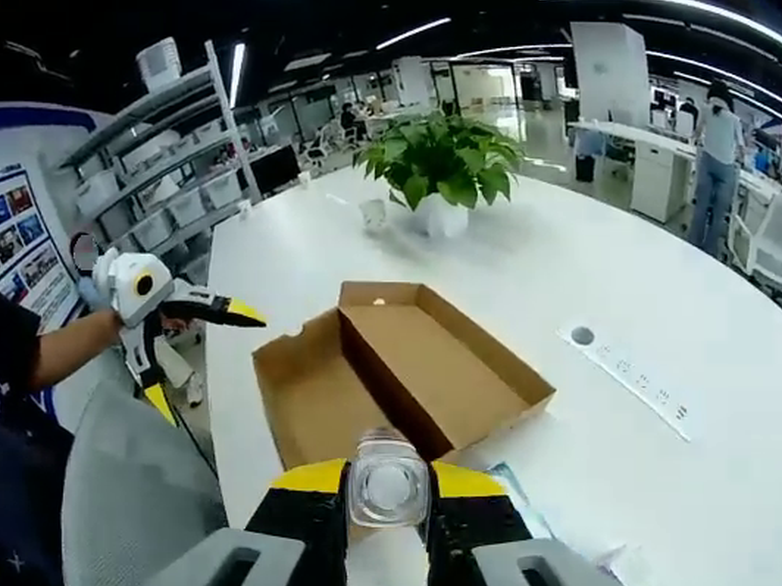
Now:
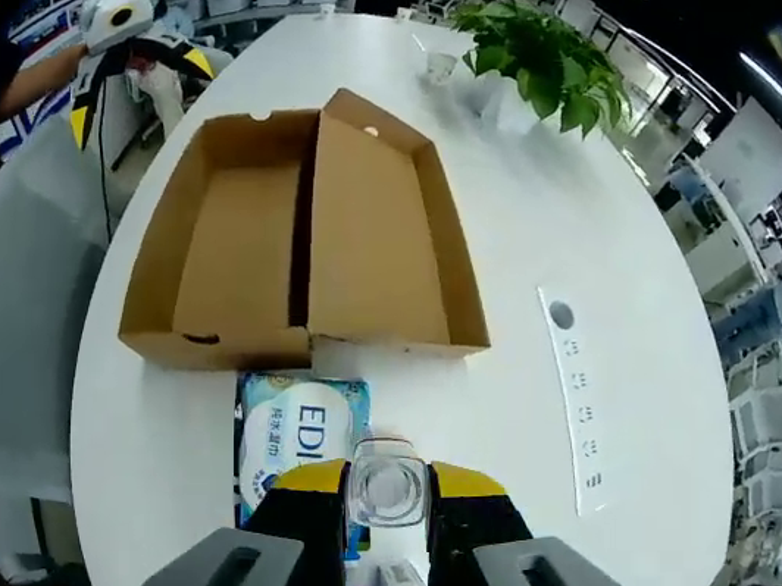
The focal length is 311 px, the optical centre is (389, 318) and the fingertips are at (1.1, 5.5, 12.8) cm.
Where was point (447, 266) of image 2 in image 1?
[493, 361]
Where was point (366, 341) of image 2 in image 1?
[488, 436]
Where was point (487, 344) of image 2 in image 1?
[553, 390]
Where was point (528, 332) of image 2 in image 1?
[570, 363]
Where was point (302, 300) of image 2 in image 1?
[431, 437]
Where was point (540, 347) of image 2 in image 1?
[584, 366]
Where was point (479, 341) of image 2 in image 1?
[547, 392]
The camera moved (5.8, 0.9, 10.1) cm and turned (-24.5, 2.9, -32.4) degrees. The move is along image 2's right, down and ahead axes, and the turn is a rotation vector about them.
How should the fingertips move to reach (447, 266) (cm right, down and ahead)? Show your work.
Match in image 1: (493, 361)
Lens distortion: too large to triangulate
Estimated depth ≈ 32.2 cm
Right of the camera = (x − centre x) × depth ÷ focal length = (447 − 389) × 32.2 ÷ 311 = 6.0 cm
Down from the camera = (y − centre y) × depth ÷ focal length = (266 − 318) × 32.2 ÷ 311 = -5.4 cm
Offset = (right, down, depth) − fingertips = (6.0, -5.4, 32.2) − (1.1, 5.5, 12.8) = (4.9, -10.9, 19.4) cm
Would the fingertips close on that exact spot? no
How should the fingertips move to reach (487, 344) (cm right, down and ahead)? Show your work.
Match in image 1: (553, 390)
Lens distortion: too large to triangulate
Estimated depth ≈ 26.9 cm
Right of the camera ≈ 8.8 cm
Down from the camera ≈ 2.4 cm
Offset = (right, down, depth) − fingertips = (8.8, 2.4, 26.9) − (1.1, 5.5, 12.8) = (7.7, -3.1, 14.1) cm
Would the fingertips close on that exact spot? no
